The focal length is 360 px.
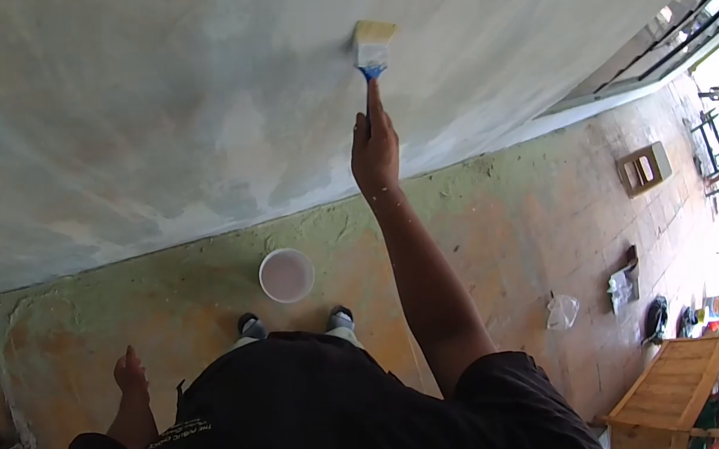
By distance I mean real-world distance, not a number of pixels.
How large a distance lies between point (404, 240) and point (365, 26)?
11.23 inches

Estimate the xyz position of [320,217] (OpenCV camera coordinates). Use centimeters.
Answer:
(-17.3, -3.3, 159.4)

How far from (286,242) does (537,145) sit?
163.8 centimetres

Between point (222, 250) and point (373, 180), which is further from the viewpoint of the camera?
point (222, 250)

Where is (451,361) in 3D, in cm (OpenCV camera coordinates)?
(11.5, 16.5, 40.9)

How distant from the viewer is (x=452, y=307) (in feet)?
1.40

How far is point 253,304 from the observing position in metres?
1.38

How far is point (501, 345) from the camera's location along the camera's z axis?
1806 mm

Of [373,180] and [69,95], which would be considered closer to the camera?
[69,95]

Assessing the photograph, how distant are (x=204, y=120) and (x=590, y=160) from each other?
8.427ft

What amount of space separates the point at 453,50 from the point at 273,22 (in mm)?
364

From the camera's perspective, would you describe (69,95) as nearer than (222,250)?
Yes

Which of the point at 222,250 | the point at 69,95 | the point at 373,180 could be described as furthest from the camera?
the point at 222,250

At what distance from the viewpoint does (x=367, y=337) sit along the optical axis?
60.45 inches

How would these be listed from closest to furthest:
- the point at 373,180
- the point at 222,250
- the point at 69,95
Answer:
the point at 69,95 < the point at 373,180 < the point at 222,250

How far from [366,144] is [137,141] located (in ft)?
1.16

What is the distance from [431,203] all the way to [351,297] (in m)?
0.58

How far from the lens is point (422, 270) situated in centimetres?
45.6

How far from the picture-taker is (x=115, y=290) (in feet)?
4.04

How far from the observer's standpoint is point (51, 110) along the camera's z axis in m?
0.30

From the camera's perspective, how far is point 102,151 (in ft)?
1.49

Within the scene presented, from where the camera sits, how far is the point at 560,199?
2.03 meters

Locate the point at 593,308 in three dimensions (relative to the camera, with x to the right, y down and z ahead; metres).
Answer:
(1.577, 0.589, 1.999)
